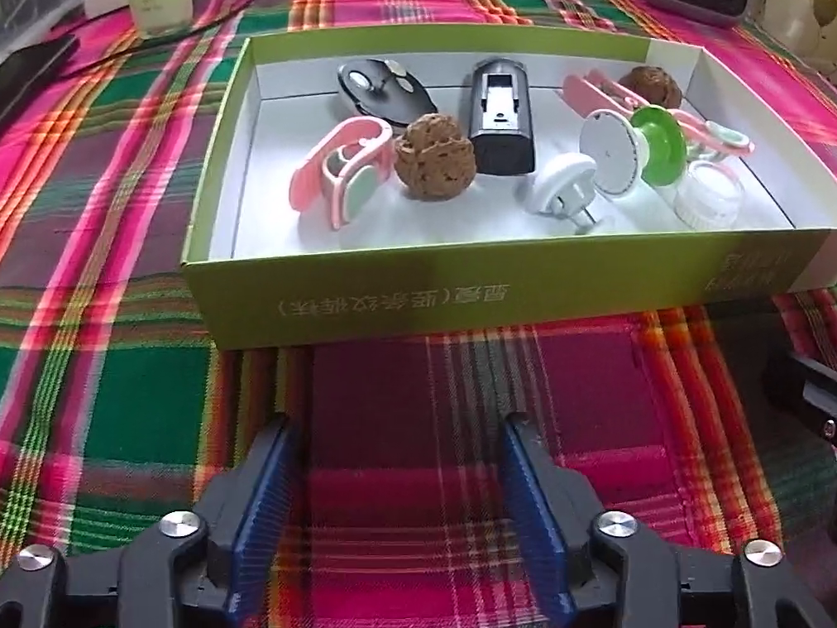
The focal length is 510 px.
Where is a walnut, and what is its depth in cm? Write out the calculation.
Location: (436, 160)
Edge pixels: (411, 124), (458, 194)
Apparent size = √((458 − 411)² + (194 − 124)²) = 84 px
True size ≈ 2.8 cm
Distance from the camera = focal length × true size / apparent size = 510 × 2.8 / 84 = 17.0 cm
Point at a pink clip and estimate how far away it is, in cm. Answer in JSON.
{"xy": [357, 146], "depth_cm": 17.8}
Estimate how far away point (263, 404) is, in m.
0.132
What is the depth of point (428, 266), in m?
0.120
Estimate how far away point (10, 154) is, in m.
0.213
